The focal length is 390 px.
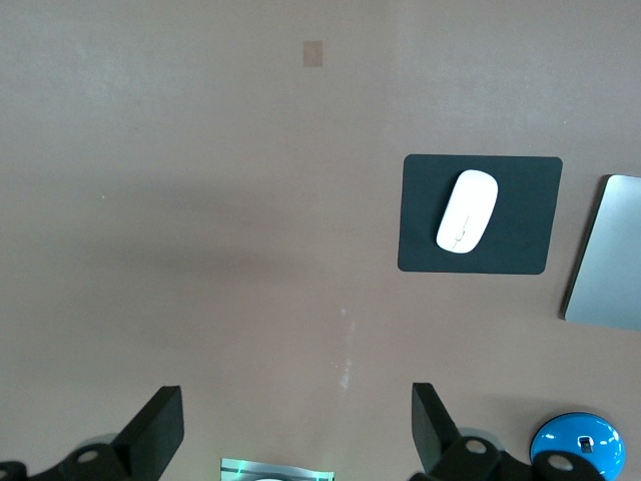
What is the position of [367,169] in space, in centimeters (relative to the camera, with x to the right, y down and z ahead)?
(5.8, -10.0, 51.9)

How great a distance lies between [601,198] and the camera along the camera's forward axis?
510 millimetres

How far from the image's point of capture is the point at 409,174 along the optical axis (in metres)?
0.52

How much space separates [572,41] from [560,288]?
12.64 inches

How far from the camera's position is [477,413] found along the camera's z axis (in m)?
0.61

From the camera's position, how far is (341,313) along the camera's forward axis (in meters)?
0.57

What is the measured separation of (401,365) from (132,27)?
0.59 meters

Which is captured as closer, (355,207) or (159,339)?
(355,207)

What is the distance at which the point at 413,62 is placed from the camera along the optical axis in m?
0.48

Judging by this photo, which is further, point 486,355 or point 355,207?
point 486,355

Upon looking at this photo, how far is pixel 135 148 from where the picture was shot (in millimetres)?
524

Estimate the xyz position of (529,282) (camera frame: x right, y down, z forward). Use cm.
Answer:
(29.3, 5.3, 54.9)

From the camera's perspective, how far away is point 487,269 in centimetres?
54.7

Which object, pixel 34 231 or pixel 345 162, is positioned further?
pixel 34 231

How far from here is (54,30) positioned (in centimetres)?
48.9

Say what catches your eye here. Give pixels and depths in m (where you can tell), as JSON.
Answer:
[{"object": "lamp", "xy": [577, 451]}, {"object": "mouse", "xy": [468, 210], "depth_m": 0.504}]

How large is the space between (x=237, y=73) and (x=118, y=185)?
22.7cm

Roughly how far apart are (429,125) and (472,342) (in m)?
0.32
